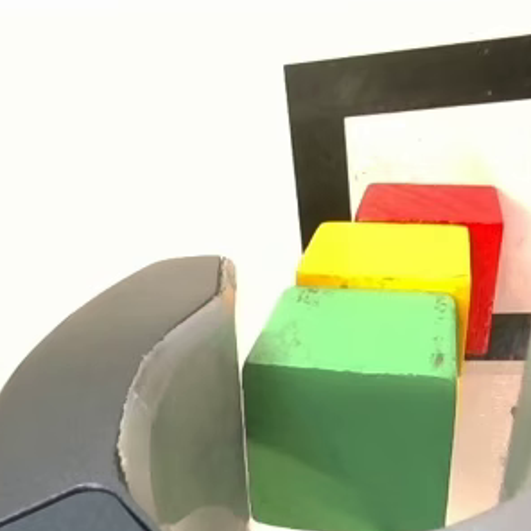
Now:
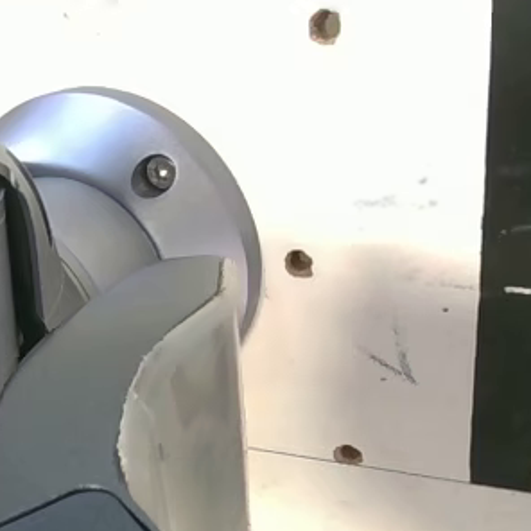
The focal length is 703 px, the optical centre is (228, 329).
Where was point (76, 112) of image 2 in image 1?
out of view
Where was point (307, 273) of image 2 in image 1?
out of view
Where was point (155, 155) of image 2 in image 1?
out of view
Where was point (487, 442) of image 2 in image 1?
out of view
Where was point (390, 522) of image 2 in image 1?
out of view
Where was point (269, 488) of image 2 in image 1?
out of view
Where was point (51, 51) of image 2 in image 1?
out of view
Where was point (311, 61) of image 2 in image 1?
out of view
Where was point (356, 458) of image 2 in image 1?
out of view
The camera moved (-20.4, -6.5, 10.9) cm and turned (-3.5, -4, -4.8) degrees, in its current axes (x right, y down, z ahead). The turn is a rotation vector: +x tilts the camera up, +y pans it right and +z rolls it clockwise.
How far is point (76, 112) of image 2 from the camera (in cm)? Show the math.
Match in image 1: out of view, so can't triangulate
Depth by eye ≈ 20.5 cm
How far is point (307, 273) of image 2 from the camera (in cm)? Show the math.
Match in image 1: out of view, so can't triangulate
Depth by eye ≈ 21.4 cm
